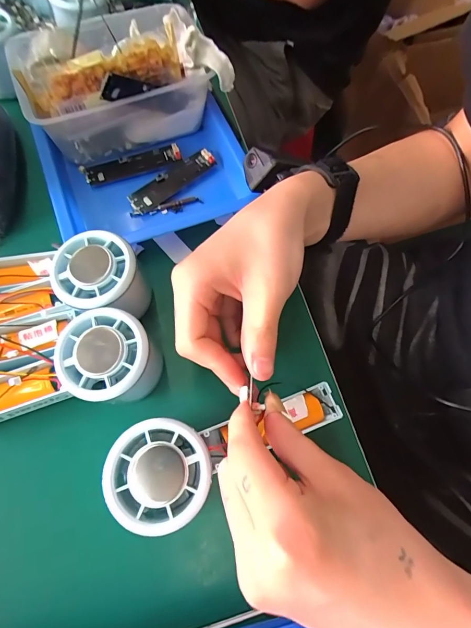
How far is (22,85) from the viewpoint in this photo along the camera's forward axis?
9.74 inches

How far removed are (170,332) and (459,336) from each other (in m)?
0.254

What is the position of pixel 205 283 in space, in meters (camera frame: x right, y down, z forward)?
(-0.018, -0.018, 0.198)

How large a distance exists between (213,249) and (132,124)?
0.183m

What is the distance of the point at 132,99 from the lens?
0.269 m

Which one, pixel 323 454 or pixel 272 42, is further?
pixel 272 42

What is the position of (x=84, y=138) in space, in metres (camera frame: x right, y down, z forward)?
(-0.136, -0.158, 0.297)

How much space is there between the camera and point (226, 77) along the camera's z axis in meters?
0.291

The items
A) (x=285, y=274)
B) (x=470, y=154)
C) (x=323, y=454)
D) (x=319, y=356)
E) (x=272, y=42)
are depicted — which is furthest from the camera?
(x=272, y=42)

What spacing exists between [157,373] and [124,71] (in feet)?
0.789

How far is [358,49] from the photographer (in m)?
0.627

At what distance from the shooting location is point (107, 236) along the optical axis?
23.4cm

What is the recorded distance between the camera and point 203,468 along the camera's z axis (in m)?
0.193

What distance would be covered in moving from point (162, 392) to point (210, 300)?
97 mm

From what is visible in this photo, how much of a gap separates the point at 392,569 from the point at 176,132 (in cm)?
36.2

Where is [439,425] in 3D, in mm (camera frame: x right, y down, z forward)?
(182, 100, 320)

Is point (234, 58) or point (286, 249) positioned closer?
point (286, 249)

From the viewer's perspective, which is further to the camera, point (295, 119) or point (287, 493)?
point (295, 119)

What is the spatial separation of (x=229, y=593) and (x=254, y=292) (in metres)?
0.191

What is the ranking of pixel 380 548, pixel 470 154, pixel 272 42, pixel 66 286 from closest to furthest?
pixel 380 548
pixel 66 286
pixel 470 154
pixel 272 42

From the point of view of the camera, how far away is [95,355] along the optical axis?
7.96 inches

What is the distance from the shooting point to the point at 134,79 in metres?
0.264

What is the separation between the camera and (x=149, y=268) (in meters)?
0.296
